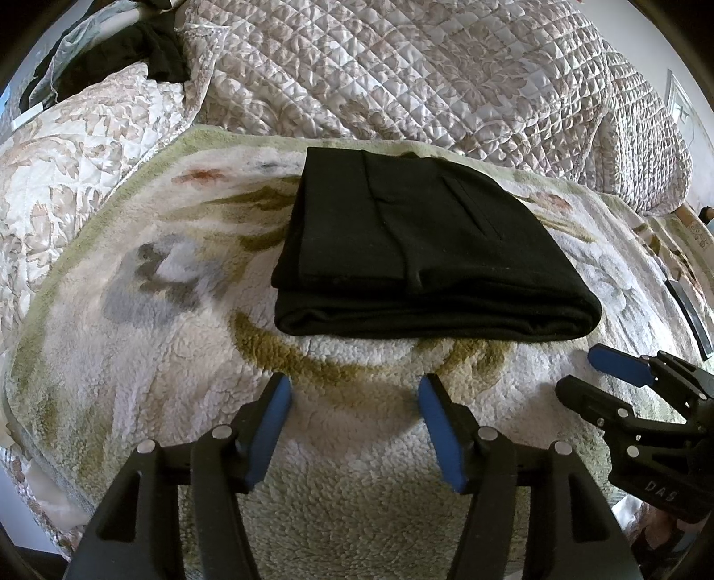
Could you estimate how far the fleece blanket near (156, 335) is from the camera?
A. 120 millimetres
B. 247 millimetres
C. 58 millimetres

A. 120 millimetres

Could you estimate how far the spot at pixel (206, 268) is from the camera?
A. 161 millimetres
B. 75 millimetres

A. 161 millimetres

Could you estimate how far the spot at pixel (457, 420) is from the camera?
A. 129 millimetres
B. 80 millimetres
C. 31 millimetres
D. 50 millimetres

B. 80 millimetres

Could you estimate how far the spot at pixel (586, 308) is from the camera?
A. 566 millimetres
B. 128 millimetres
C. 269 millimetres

B. 128 millimetres

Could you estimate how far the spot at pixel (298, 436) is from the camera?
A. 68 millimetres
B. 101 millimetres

B. 101 millimetres

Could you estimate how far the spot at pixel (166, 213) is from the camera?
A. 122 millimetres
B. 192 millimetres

B. 192 millimetres

